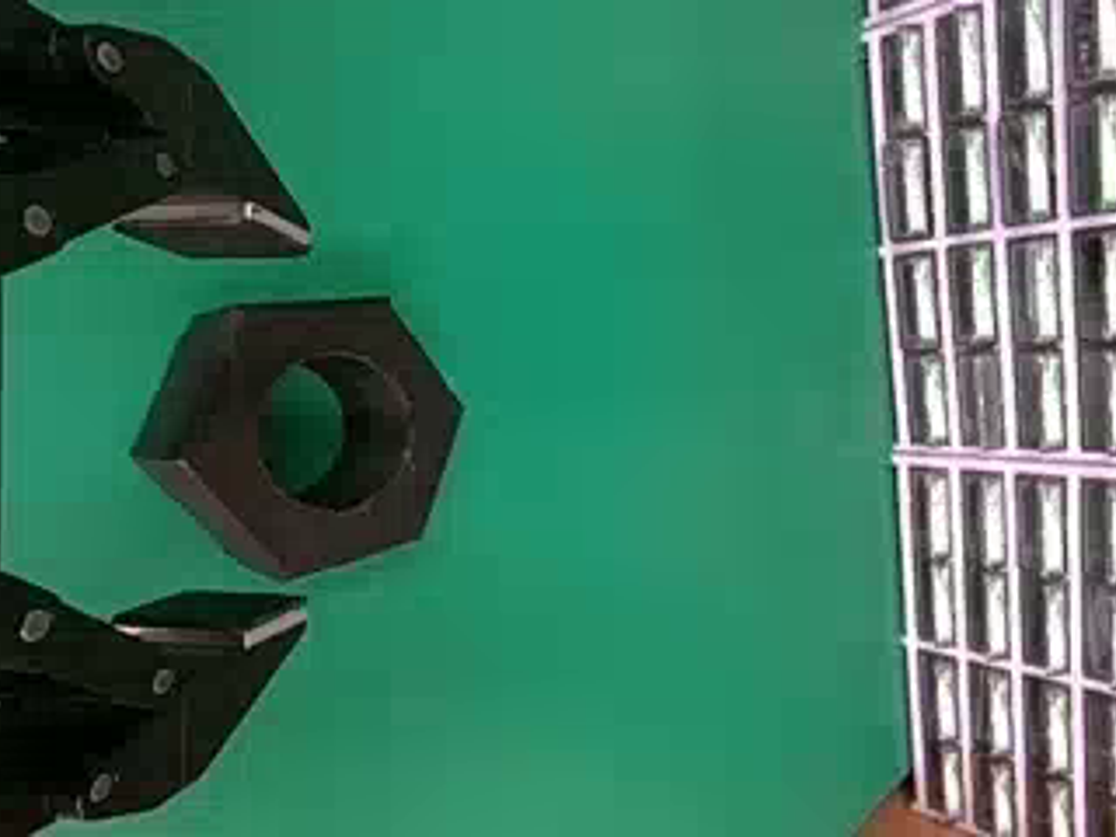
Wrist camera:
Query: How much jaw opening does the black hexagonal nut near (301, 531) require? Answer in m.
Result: About 0.092 m
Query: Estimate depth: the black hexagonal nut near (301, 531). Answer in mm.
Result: About 237 mm
